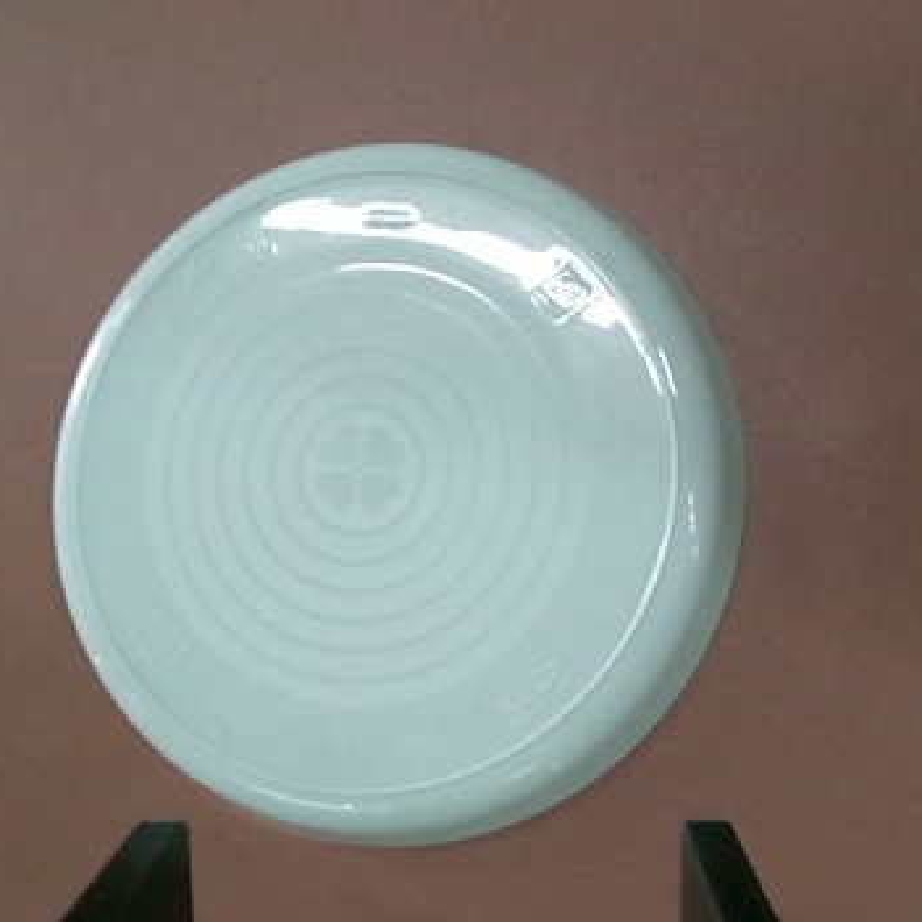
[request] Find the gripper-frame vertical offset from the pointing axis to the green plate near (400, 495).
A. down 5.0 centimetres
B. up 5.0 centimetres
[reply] B. up 5.0 centimetres
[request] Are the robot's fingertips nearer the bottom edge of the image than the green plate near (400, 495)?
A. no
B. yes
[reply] B. yes
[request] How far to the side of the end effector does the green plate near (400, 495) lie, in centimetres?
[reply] Left 1.3 centimetres
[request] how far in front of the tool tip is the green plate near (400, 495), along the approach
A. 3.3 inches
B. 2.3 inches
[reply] A. 3.3 inches
